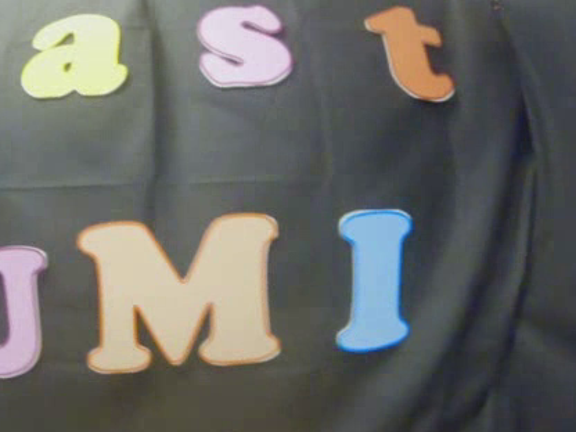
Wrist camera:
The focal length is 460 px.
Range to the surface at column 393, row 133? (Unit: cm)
93.6 cm
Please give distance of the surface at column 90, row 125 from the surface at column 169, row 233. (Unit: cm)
28.7 cm
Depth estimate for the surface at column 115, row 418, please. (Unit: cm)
71.8 cm
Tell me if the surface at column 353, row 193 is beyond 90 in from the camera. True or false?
false
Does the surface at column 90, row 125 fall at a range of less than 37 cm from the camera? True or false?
false
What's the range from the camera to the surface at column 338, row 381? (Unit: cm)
84.6 cm
